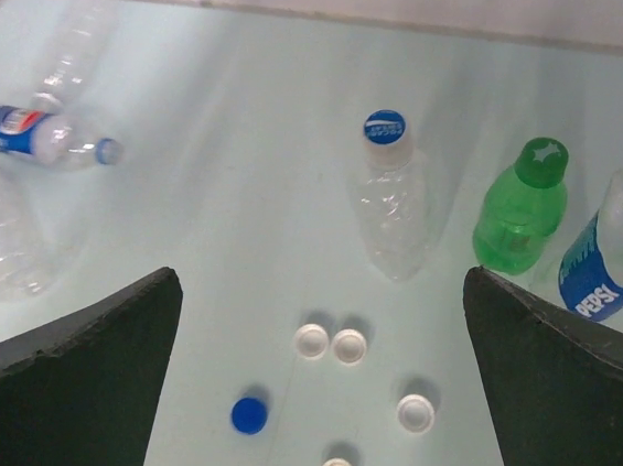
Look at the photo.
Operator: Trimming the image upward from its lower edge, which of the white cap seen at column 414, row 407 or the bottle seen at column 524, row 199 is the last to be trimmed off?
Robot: the bottle
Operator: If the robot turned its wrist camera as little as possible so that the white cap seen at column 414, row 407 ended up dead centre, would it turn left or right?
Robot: right
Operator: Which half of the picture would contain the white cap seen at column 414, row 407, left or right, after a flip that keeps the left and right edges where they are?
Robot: right
